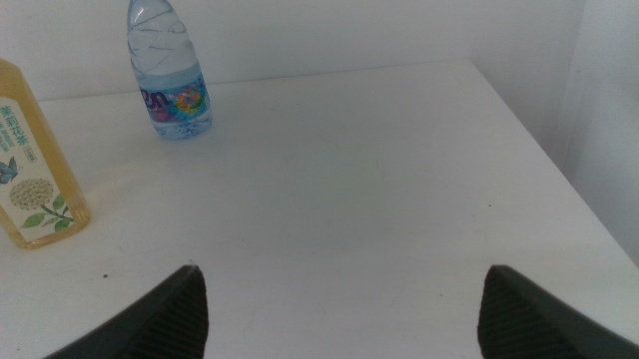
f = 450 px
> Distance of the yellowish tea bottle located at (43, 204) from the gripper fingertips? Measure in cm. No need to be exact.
Approximately 32 centimetres
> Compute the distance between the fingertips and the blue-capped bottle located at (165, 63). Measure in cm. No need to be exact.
Approximately 39 centimetres
